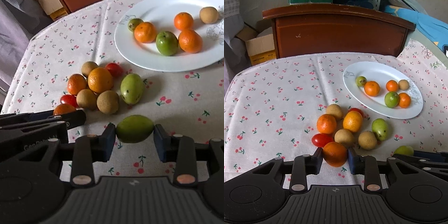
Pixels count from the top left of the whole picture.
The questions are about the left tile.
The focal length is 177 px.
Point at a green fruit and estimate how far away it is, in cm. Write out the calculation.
Position in the image: (135, 129)
Edges: (135, 114), (135, 143)
Apparent span = 143 - 114 = 29 px
Physical span: about 2.3 cm
Depth = focal length * physical span / apparent span = 177 * 2.3 / 29 = 14.0 cm
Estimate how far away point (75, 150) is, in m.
0.079
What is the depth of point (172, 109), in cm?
18.7
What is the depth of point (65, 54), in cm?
32.6
